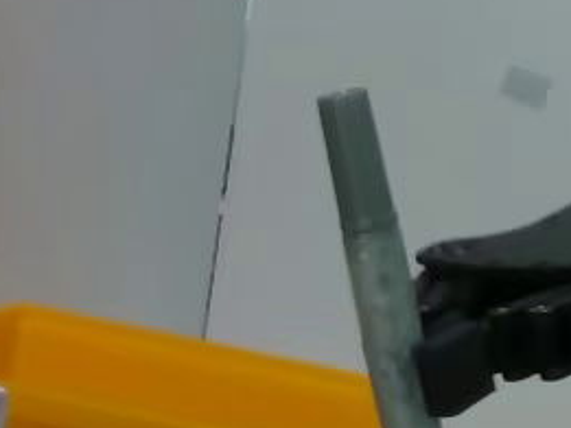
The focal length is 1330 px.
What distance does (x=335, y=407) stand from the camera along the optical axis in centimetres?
55.6

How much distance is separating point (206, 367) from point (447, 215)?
31.9cm

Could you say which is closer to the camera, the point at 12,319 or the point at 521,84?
the point at 12,319

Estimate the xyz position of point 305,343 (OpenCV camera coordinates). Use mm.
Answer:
(13, 87, 893)

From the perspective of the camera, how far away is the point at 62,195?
736 mm

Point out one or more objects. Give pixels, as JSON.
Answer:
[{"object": "marker pen", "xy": [392, 352]}]

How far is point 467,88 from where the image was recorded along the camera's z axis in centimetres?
84.8

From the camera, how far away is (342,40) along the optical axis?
875mm

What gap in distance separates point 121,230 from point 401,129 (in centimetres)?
19.7

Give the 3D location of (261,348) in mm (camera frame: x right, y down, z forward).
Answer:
(-16, 91, 902)

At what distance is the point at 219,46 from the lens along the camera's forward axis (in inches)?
34.32

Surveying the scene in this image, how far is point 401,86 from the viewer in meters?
0.863

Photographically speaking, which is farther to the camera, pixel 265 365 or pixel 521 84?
pixel 521 84

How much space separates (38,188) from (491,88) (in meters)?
0.299

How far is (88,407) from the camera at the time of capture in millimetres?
452

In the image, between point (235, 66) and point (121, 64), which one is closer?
point (121, 64)

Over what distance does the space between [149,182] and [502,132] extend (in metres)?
0.224

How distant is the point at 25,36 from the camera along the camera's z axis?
2.240 ft
